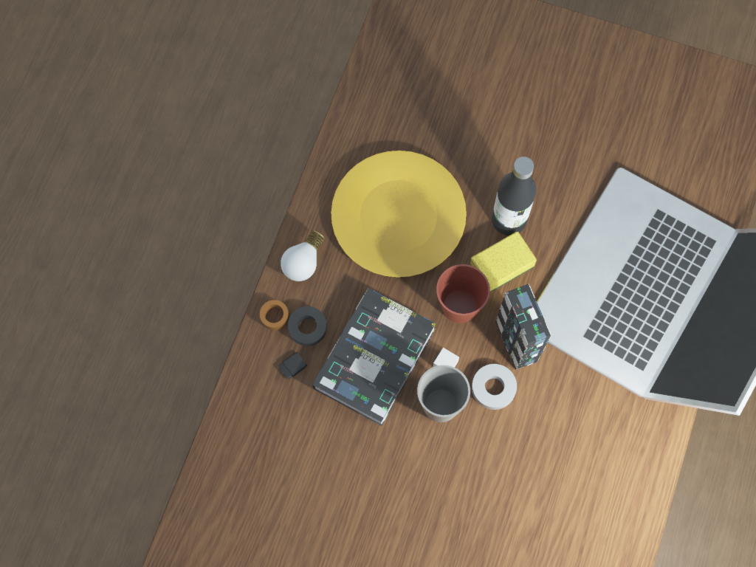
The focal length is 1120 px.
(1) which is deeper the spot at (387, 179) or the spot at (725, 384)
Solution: spot at (387, 179)
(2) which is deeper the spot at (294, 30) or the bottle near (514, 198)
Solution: spot at (294, 30)
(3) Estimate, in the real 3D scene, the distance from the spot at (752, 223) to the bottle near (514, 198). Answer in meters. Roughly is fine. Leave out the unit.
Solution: 1.0
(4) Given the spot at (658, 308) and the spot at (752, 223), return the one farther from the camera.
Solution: spot at (752, 223)
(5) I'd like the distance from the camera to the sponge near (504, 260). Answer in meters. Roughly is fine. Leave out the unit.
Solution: 1.9
